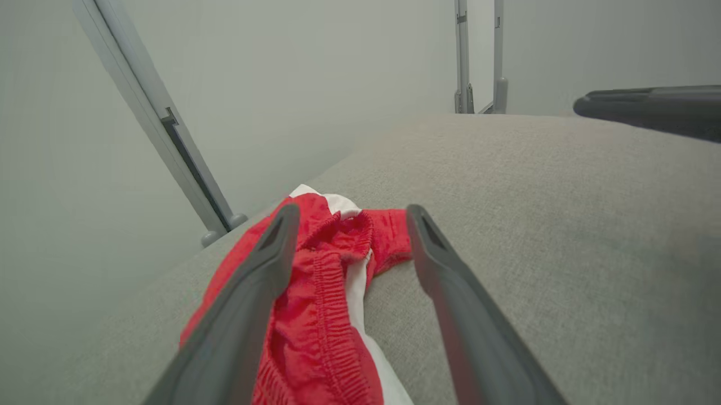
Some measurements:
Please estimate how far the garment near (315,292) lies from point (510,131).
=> 38.7 centimetres
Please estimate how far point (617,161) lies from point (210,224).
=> 69.2 centimetres
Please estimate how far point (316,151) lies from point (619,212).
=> 63.1 centimetres
